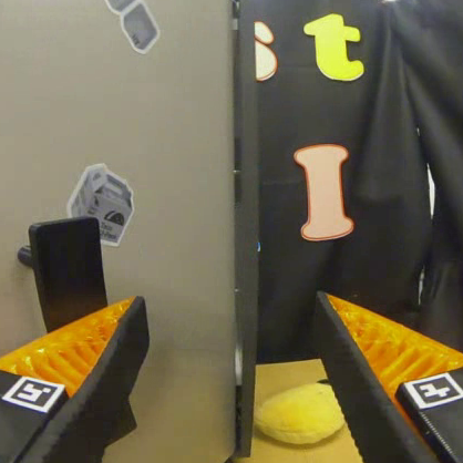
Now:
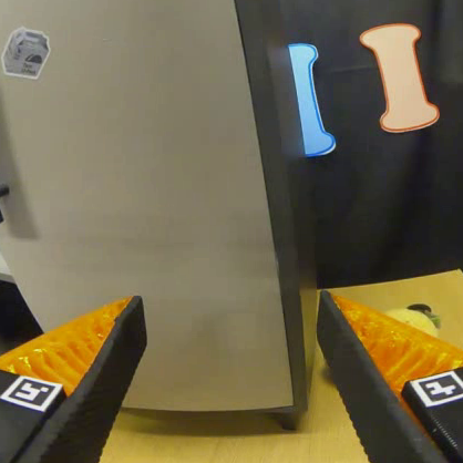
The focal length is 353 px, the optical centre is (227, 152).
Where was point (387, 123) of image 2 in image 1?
[306, 232]
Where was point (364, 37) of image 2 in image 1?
[298, 154]
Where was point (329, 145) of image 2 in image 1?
hidden
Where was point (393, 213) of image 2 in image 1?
[302, 308]
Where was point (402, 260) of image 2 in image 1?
[307, 349]
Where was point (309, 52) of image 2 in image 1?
hidden
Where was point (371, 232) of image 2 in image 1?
[280, 324]
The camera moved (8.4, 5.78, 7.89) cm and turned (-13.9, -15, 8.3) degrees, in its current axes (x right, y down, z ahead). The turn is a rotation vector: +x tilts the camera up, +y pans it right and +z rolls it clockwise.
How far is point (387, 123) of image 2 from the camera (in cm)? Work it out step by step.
In image 1: (306, 232)
Lens distortion: too large to triangulate
Depth by eye ≈ 83.2 cm
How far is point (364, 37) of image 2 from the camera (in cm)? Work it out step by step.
In image 1: (298, 154)
Lens distortion: too large to triangulate
Depth by eye ≈ 81.1 cm
